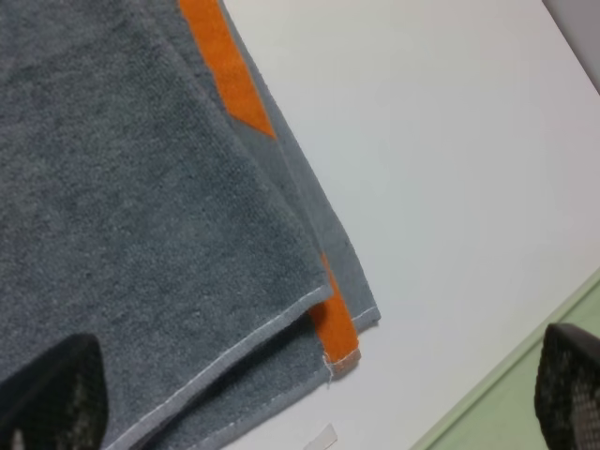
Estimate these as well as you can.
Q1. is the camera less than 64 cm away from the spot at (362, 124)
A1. yes

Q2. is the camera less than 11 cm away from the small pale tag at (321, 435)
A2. no

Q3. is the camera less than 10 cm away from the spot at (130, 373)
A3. no

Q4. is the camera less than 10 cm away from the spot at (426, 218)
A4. no

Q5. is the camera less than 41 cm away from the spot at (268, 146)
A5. yes

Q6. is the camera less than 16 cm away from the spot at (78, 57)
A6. no

